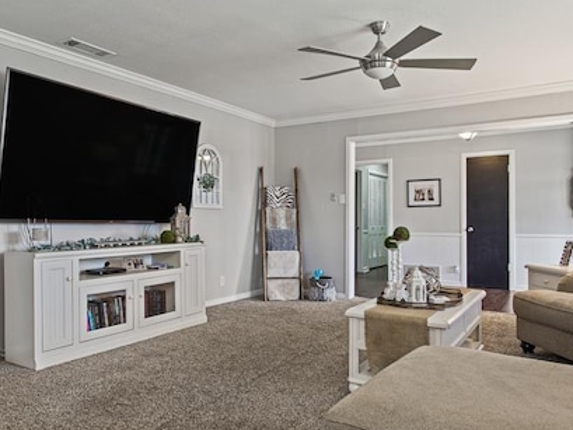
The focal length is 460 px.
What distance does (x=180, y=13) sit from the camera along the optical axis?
316 centimetres

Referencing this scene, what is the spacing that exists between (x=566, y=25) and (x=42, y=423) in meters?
4.16

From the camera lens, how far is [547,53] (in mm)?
3898

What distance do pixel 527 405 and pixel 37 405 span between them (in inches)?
97.1

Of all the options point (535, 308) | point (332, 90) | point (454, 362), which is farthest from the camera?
point (332, 90)

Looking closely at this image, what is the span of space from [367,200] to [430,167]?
70.4 inches

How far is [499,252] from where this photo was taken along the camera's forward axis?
679 centimetres

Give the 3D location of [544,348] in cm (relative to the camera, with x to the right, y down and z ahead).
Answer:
(182, 94, 320)

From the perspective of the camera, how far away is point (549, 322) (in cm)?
311

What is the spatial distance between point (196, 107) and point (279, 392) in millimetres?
3634

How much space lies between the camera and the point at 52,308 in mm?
3273

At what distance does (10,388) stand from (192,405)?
1211mm

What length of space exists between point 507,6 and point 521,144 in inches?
162

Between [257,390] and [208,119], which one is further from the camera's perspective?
[208,119]

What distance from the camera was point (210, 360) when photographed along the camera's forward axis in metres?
3.31

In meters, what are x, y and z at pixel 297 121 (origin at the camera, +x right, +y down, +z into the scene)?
(0.16, -1.28, 6.37)

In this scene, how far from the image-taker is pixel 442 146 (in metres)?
7.25

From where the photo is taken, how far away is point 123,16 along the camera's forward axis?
3.20m

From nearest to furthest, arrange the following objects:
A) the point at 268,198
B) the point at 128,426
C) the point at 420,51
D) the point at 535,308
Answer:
the point at 128,426, the point at 535,308, the point at 420,51, the point at 268,198

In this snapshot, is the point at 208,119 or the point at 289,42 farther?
the point at 208,119

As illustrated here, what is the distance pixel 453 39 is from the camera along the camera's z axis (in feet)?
11.8

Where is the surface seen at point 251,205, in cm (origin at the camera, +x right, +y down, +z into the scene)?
(-47, -13, 615)

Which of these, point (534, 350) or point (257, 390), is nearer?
point (257, 390)
